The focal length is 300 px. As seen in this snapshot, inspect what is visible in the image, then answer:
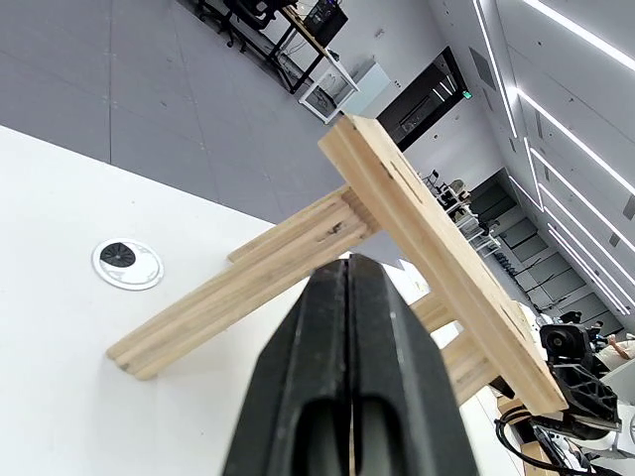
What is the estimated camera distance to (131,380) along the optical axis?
9.72 inches

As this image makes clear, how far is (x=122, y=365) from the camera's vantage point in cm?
24.6

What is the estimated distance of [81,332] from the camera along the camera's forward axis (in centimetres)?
24.2

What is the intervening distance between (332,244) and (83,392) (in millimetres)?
214

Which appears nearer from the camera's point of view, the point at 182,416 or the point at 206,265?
the point at 182,416

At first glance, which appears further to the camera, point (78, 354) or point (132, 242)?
point (132, 242)

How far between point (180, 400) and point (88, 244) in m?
0.172

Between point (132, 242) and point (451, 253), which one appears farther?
point (132, 242)

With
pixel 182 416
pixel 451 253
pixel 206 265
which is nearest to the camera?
pixel 451 253

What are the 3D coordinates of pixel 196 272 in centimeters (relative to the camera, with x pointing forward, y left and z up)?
(36.3, 16.8, -2.2)

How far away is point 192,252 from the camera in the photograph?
37.8 centimetres

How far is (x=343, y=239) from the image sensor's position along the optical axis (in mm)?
194

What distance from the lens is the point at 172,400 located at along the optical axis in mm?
259

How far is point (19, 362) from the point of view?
203mm

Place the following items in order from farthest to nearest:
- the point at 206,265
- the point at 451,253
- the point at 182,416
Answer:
the point at 206,265, the point at 182,416, the point at 451,253

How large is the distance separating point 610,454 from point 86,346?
0.501 m

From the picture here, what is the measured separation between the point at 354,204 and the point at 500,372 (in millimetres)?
148

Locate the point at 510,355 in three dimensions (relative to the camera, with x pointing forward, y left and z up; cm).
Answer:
(19.4, -11.2, -6.5)

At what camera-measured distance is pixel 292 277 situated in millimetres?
202

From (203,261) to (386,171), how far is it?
29.4 cm

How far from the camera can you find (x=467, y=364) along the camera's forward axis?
8.50 inches

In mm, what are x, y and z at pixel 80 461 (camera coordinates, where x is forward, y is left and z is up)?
(196, 169, -138)

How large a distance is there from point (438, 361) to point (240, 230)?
0.451 m
